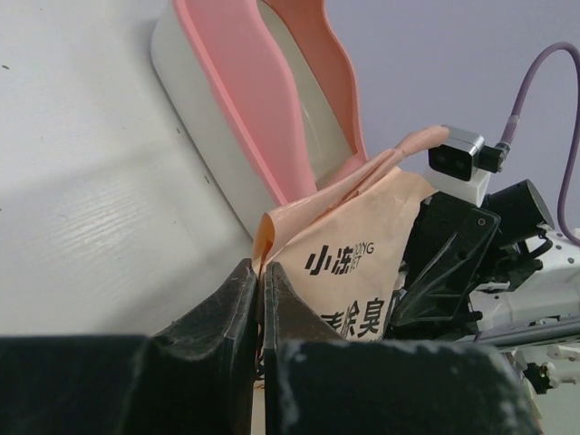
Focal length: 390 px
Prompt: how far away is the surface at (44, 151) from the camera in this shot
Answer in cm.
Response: I'd say 31.0 cm.

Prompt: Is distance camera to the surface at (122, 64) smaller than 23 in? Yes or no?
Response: yes

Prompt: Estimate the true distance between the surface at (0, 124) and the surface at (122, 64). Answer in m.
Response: About 0.161 m, straight-line.

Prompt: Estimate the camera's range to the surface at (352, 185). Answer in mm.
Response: About 172 mm from the camera.

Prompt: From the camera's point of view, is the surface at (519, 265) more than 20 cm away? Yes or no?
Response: yes

